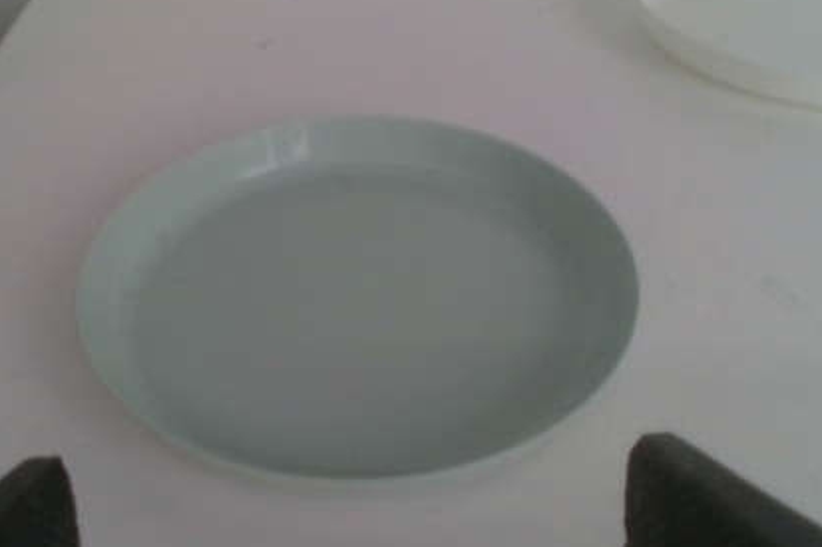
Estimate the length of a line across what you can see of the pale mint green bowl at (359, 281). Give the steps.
Actual size ≈ 19.0 cm
Opposite edges: (78, 298), (635, 298)
Size in pixels = 635 − 78 = 557 px
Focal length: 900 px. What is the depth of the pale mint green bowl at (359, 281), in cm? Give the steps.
Depth = focal length × actual size / size in pixels = 900 × 19.0 / 557 = 30.7 cm
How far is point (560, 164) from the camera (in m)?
0.39
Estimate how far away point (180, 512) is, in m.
0.26
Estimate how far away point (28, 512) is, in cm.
10.1
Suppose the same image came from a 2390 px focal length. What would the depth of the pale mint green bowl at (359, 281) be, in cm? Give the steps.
Depth = focal length × actual size / size in pixels = 2390 × 19.0 / 557 = 81.5 cm
